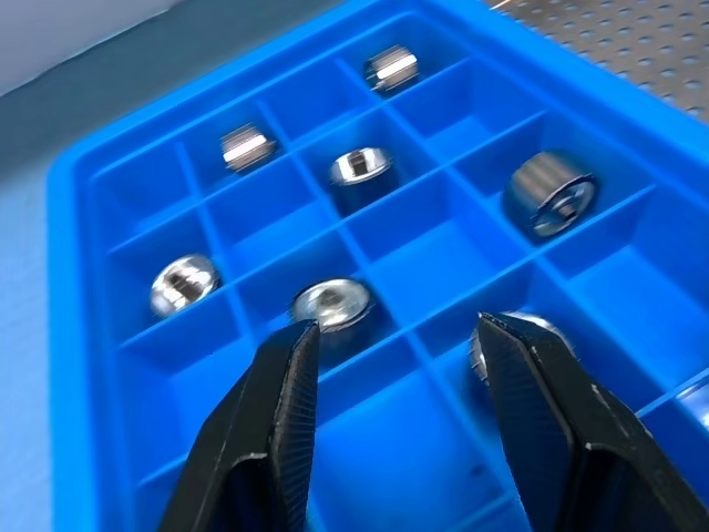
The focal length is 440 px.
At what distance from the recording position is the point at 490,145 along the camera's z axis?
18.7 cm

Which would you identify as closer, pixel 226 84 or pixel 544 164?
pixel 544 164

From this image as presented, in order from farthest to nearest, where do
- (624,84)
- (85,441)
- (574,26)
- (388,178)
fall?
1. (574,26)
2. (388,178)
3. (624,84)
4. (85,441)

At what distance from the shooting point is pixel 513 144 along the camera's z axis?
0.193 metres

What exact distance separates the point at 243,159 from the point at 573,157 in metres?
0.158

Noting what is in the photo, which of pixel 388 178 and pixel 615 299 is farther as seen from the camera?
pixel 388 178

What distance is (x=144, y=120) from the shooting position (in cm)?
23.3

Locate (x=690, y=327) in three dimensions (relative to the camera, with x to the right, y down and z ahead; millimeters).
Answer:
(123, 21, 159)

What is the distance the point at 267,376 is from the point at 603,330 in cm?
11.1

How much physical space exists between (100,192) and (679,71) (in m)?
0.331

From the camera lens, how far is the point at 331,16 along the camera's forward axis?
241 millimetres

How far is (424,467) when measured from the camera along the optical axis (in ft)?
0.520

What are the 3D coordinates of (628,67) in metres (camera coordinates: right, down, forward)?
(0.165, -0.123, 0.261)

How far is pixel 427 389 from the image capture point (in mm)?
171

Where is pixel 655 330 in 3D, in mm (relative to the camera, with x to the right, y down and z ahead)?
(113, 23, 162)

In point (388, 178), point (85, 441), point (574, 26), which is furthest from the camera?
point (574, 26)

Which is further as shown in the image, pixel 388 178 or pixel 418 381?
pixel 388 178

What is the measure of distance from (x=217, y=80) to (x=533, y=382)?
227 millimetres

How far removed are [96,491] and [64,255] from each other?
0.352 feet

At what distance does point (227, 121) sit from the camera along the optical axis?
243 mm

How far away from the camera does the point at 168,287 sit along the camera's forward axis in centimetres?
19.5

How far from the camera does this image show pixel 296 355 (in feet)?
0.269
